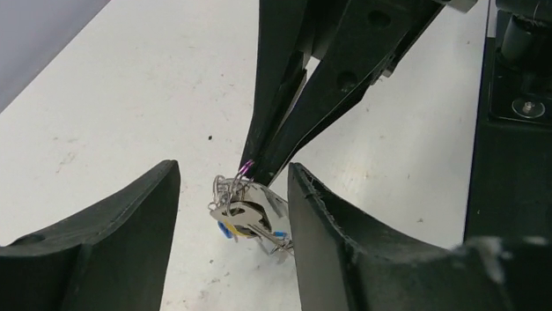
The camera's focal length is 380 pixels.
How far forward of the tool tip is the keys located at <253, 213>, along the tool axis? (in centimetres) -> 0.8
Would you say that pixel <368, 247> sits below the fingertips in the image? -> Yes
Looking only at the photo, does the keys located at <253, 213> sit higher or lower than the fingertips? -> Lower
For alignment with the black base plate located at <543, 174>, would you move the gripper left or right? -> right
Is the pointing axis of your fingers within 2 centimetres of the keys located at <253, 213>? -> No
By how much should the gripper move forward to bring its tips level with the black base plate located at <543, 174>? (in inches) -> 4.6
